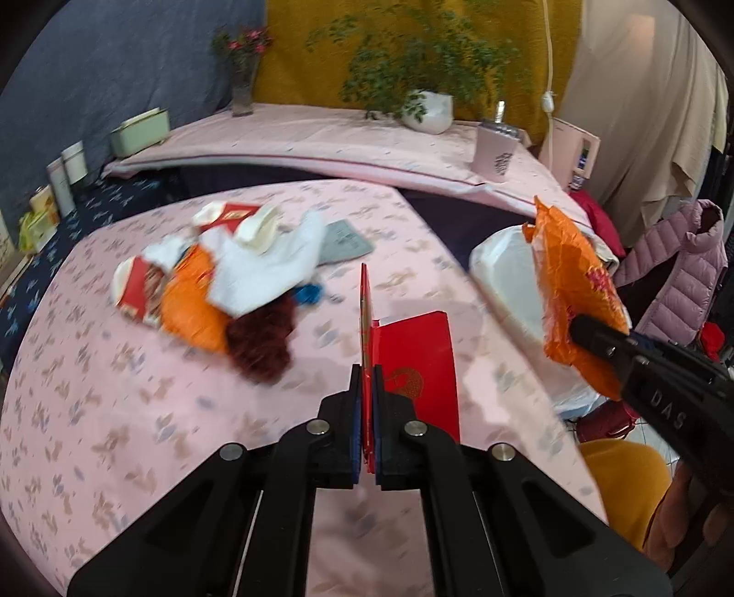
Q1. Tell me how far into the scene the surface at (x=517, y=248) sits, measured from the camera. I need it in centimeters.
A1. 39.0 centimeters

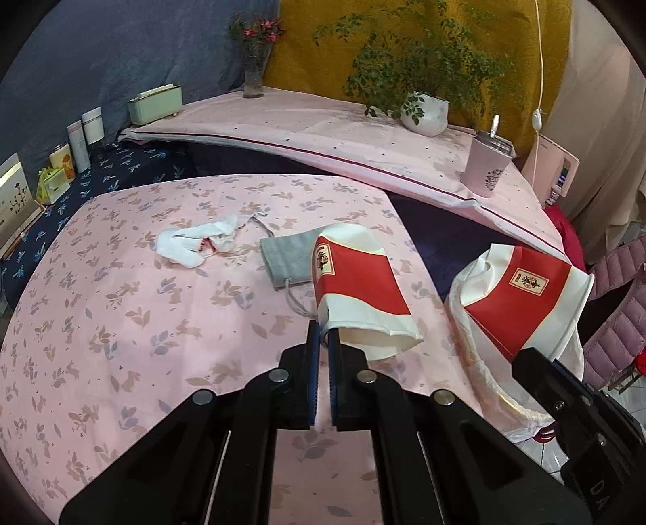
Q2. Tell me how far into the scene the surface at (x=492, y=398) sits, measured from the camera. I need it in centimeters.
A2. 16.7 centimeters

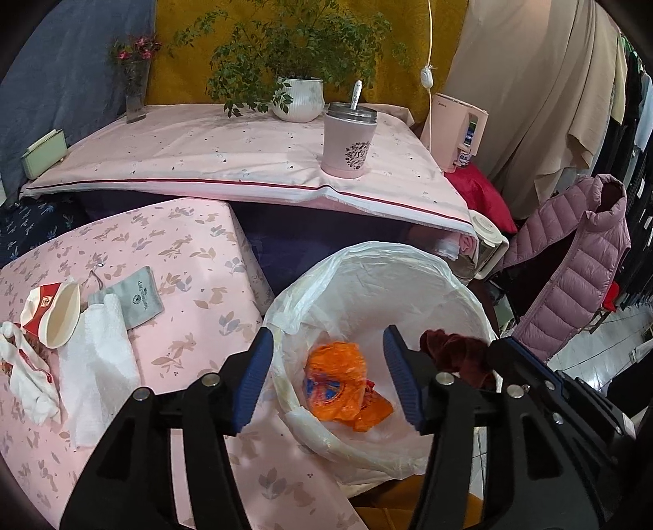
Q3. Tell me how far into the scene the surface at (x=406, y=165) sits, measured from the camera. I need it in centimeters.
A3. 51.9 centimeters

